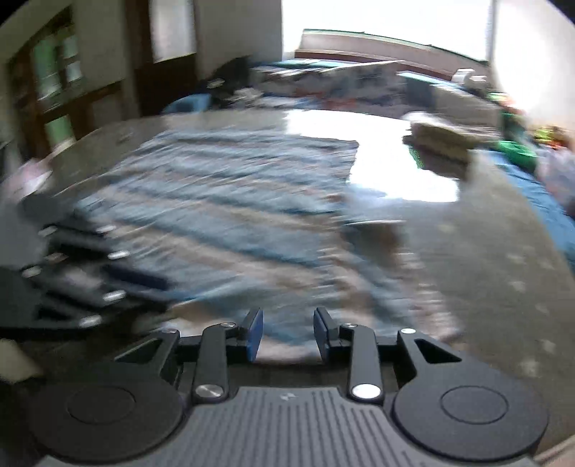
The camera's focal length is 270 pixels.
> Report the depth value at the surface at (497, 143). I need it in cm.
133.5 cm
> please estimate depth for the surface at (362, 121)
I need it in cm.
54.6 cm
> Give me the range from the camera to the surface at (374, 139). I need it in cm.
46.7 cm
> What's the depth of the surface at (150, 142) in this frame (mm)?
482 mm
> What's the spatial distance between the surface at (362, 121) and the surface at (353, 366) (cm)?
59.6 cm
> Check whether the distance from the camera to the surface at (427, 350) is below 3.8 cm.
no
